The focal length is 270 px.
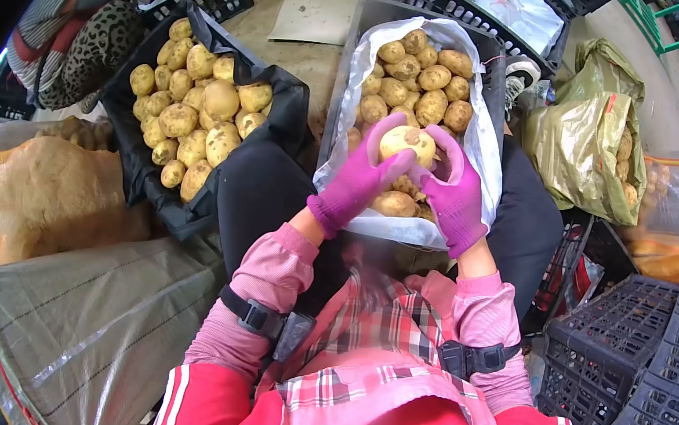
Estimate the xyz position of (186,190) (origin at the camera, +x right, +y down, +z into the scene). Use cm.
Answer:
(-31.4, -5.2, 48.8)

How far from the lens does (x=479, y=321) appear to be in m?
0.28

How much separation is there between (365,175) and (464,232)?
130 millimetres

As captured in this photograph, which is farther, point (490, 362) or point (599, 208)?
point (599, 208)

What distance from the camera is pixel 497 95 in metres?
0.45

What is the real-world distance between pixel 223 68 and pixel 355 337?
1.865ft

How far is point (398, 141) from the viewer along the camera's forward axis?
0.31m

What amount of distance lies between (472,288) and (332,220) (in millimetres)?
190

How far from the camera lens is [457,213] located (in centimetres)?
28.7

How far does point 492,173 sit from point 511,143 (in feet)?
0.45

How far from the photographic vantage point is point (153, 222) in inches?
27.50

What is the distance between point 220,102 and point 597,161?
0.74 metres

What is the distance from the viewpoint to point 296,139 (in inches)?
18.11

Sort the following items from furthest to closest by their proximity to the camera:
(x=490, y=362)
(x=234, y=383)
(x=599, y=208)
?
(x=599, y=208) > (x=490, y=362) > (x=234, y=383)

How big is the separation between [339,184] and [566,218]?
633mm

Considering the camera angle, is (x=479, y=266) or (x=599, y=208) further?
(x=599, y=208)

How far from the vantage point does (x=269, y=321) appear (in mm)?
303

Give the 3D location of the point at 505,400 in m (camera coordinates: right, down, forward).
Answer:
(0.202, 0.228, 0.225)

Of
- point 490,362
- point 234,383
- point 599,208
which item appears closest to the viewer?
point 234,383

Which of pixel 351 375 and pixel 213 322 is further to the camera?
pixel 213 322

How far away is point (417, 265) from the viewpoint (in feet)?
2.32

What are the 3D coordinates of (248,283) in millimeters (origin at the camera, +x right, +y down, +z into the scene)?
(-108, 80, 296)

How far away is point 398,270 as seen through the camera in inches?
28.02
